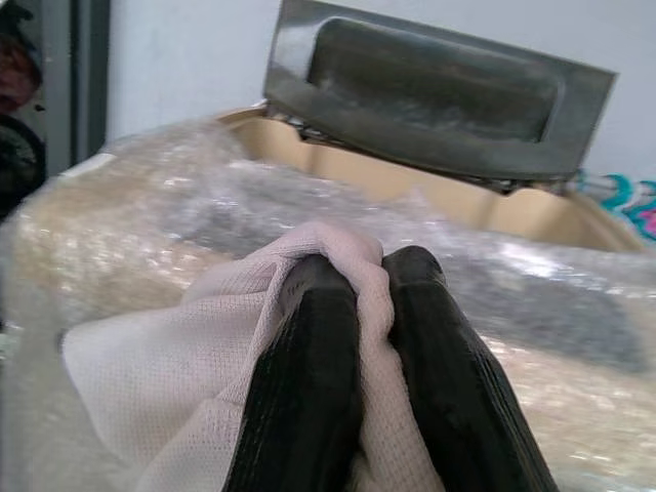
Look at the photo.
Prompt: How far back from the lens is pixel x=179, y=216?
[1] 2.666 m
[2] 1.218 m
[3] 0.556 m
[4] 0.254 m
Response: [4]

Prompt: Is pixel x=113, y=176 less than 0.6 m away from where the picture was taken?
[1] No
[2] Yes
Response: [2]

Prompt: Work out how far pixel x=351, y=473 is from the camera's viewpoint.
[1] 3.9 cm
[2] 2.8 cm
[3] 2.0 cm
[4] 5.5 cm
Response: [4]

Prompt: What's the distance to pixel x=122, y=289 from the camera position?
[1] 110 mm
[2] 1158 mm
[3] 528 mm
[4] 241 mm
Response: [4]

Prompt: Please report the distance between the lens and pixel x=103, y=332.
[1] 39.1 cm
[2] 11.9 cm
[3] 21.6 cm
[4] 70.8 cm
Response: [2]

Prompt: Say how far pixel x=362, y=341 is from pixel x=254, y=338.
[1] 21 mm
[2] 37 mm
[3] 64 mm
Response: [2]

